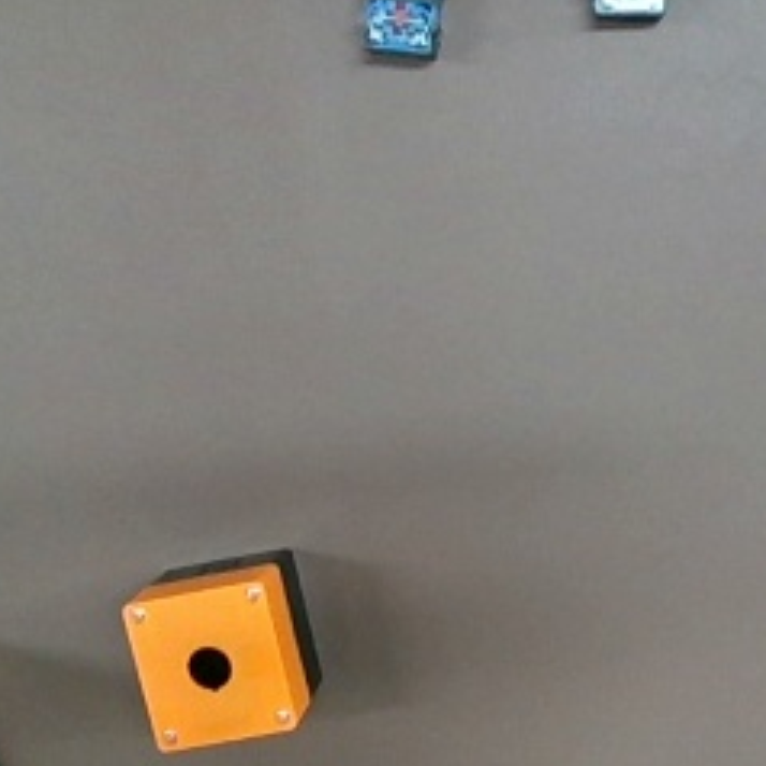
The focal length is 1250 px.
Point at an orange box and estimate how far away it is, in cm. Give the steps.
Pixel: (217, 632)
Endpoints: (138, 672), (311, 632)
Span in pixels = sqrt((311 - 138)**2 + (672 - 632)**2) = 178 px
Physical span ~ 8.7 cm
Distance from the camera = focal length * physical span / span in pixels = 1250 * 8.7 / 178 = 61.1 cm
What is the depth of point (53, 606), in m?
0.674
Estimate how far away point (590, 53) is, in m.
0.620
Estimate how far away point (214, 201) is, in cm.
63.6
